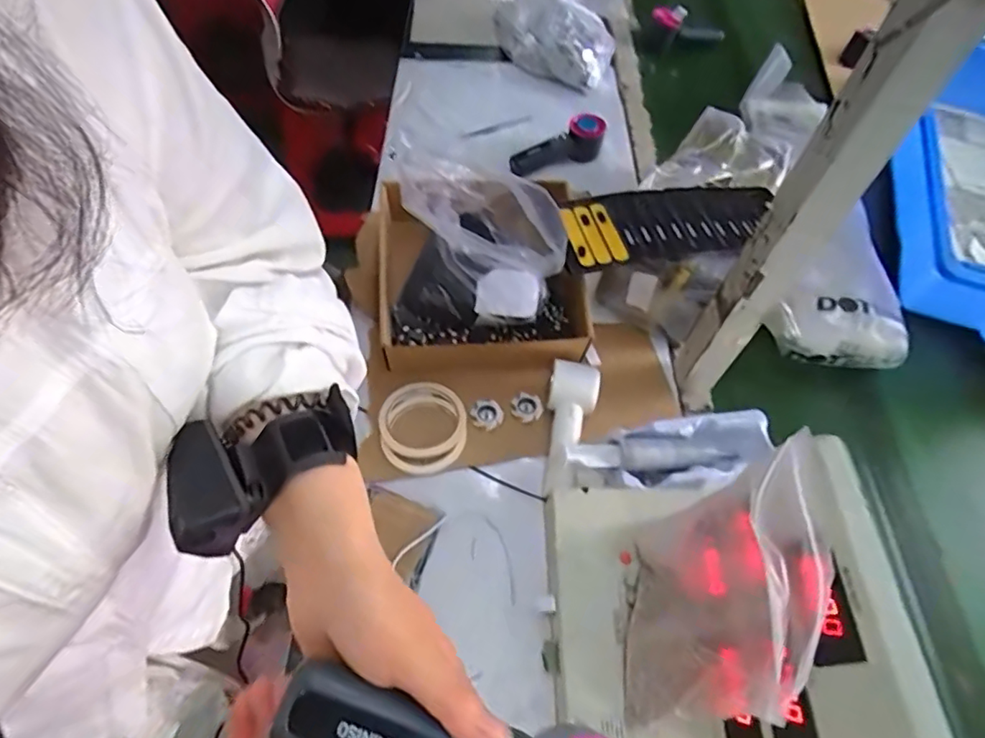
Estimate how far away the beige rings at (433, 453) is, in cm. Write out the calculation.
Edge pixels: (422, 382), (422, 475)
Actual span: about 10.2 cm
Span in pixels = 475 - 382 = 93 px
Focal length: about 570 px
Depth = focal length * actual span / span in pixels = 570 * 10.2 / 93 = 62.5 cm
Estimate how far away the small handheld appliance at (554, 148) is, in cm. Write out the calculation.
Edge pixels: (519, 176), (605, 121)
Actual span: about 16.0 cm
Span in pixels = sqrt((605 - 519)^2 + (176 - 121)^2) = 102 px
Depth = focal length * actual span / span in pixels = 570 * 16.0 / 102 = 89.4 cm
